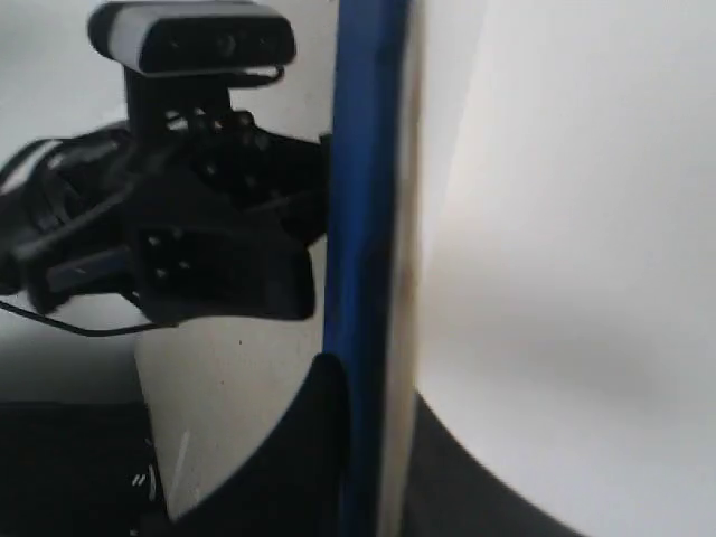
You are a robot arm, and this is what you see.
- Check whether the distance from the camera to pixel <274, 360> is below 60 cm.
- Yes.
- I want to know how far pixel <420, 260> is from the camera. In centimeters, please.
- 28.5 cm.
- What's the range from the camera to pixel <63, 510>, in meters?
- 0.605 m.
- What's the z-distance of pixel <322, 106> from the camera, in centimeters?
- 41.6 cm.
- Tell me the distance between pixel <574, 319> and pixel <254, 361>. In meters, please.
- 0.323 m.
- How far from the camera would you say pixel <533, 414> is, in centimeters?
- 20.8 cm.
